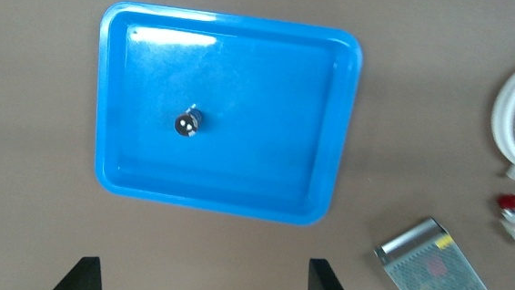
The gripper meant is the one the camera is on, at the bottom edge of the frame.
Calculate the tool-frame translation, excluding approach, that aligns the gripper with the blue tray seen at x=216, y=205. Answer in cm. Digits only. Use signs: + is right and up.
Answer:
(-0.5, -5.5)
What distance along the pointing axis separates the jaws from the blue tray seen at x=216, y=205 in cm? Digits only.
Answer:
33.8
